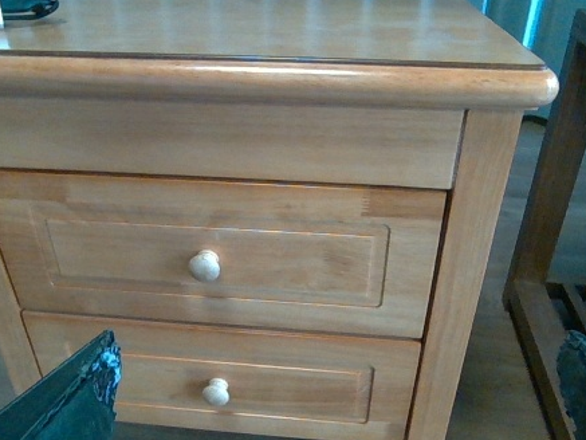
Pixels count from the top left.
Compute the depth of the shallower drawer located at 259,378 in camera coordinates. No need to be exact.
522 mm
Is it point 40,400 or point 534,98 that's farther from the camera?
Point 534,98
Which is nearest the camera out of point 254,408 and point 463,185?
Point 463,185
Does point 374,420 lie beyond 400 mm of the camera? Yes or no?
Yes
